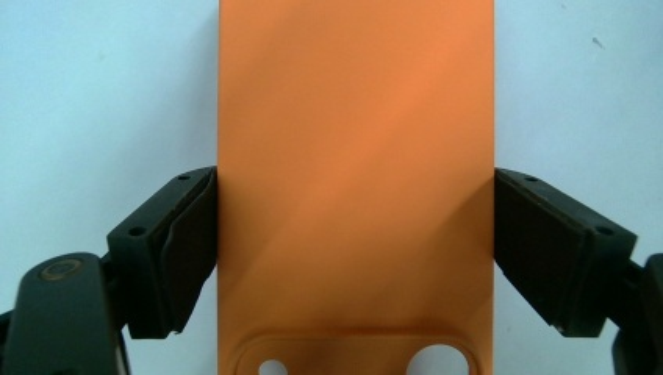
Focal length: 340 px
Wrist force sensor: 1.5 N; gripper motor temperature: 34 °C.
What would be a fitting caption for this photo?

Two black gripper fingers on either side of a flat orange object with holes near one end.

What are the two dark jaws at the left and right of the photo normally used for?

They are used to grip and hold objects.

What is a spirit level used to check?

It is used to check whether a surface is level or upright.

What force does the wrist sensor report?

1.5 N

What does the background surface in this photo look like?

It is a plain, pale, whitish surface with a few small marks.

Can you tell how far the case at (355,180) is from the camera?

~8.4 cm

